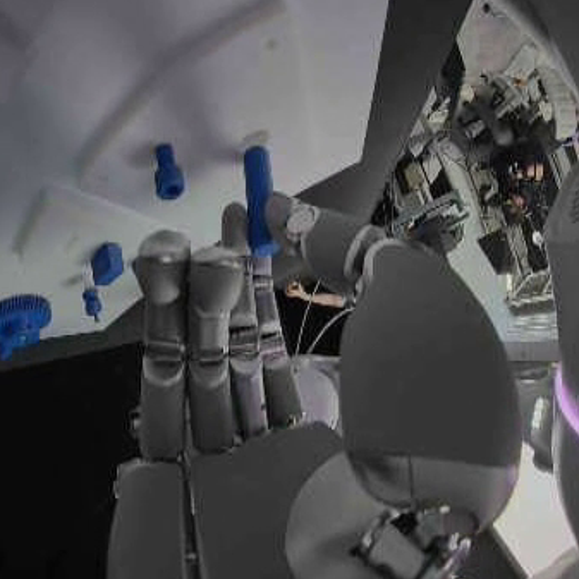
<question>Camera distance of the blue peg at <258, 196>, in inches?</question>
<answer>4.8 in.</answer>
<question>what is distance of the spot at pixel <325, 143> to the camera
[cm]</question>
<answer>16.6 cm.</answer>
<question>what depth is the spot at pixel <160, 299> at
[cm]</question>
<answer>7.5 cm.</answer>
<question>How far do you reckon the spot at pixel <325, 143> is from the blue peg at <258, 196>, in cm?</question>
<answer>8.1 cm.</answer>
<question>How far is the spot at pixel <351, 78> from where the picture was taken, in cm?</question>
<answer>11.1 cm.</answer>
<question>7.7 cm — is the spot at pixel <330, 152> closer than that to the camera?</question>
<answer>No.</answer>
